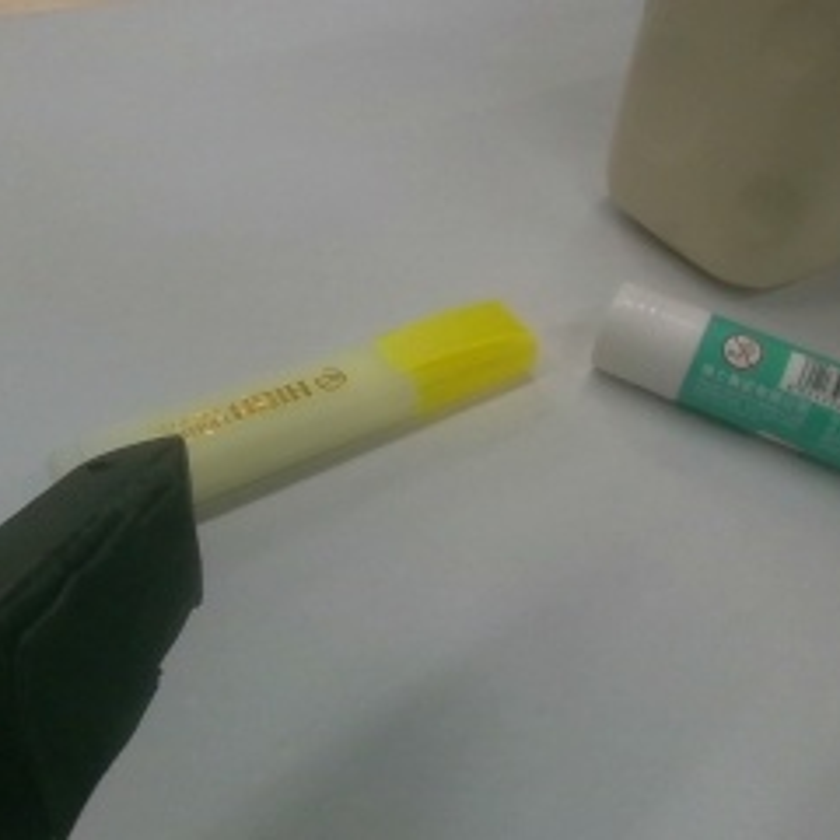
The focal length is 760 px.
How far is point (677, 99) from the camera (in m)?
0.227
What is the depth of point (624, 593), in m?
0.169
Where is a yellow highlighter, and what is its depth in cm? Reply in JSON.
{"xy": [316, 400], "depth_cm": 18.2}
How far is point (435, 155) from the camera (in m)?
0.295
